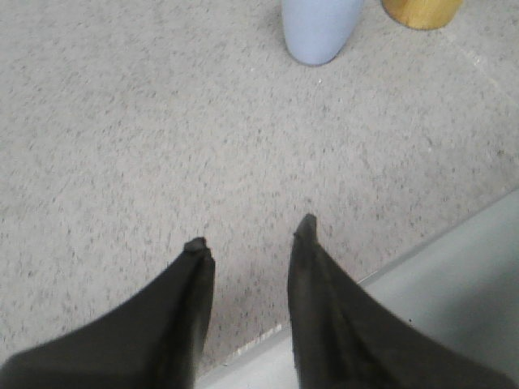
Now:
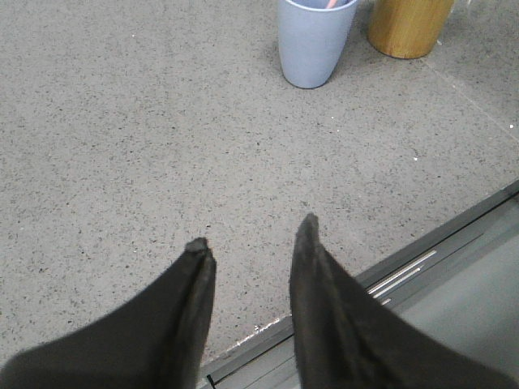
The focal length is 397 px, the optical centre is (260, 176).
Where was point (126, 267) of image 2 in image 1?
[120, 270]
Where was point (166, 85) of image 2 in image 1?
[157, 60]
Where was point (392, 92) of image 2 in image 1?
[407, 70]
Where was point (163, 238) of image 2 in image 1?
[158, 239]
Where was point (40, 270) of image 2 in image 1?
[29, 274]
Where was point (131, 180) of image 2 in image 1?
[122, 173]
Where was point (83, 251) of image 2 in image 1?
[73, 253]
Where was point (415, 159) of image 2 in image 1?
[429, 150]
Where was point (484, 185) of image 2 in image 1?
[501, 180]
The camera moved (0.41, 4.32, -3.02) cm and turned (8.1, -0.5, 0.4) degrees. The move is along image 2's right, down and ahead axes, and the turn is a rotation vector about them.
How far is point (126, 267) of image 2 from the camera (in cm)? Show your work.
Match in image 1: (120, 270)
Lens distortion: small
Without the rotation = (120, 270) rotated by (-8.1, 0.5, -0.4) degrees = (119, 332)
Disparity in y = 332 - 267 = 65 px
Pixels from centre = 332 - 176 = 156 px
Depth = (focal length * move down - pixels from centre * move ahead) / disparity = (397 * 4.32 - 156 * (-3.02)) / 65 = (1715.04 - (-471.12)) / 65 = 2186.16 / 65 = 33.6 cm
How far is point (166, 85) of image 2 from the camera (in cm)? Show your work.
Match in image 1: (157, 60)
Lens distortion: small
Without the rotation = (157, 60) rotated by (-8.1, 0.5, -0.4) degrees = (163, 120)
Disparity in y = 120 - 85 = 35 px
Pixels from centre = 120 - 176 = -56 px
Depth = (focal length * move down - pixels from centre * move ahead) / disparity = (397 * 4.32 - (-56) * (-3.02)) / 35 = (1715.04 - 169.12) / 35 = 1545.92 / 35 = 44.2 cm
